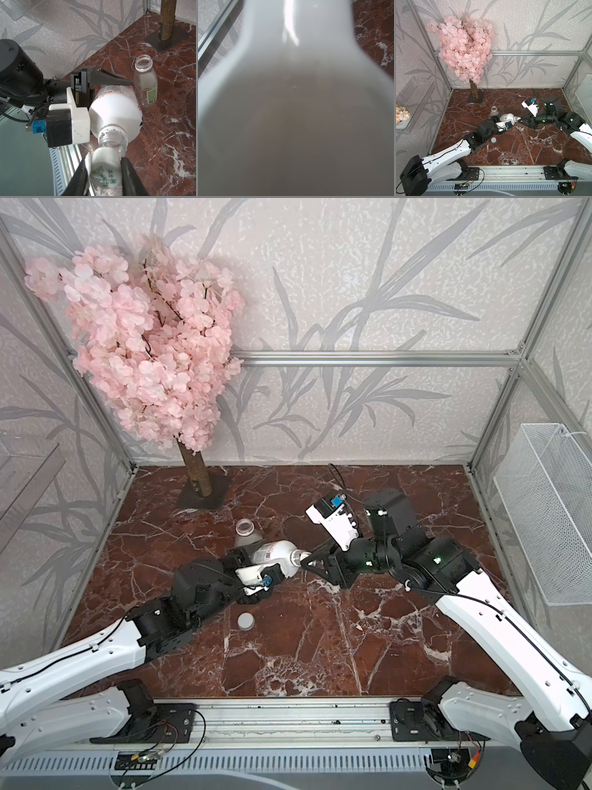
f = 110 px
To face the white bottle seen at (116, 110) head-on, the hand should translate 1 cm to the right and 2 cm up.
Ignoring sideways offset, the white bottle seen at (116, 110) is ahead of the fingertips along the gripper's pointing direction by 5 cm.
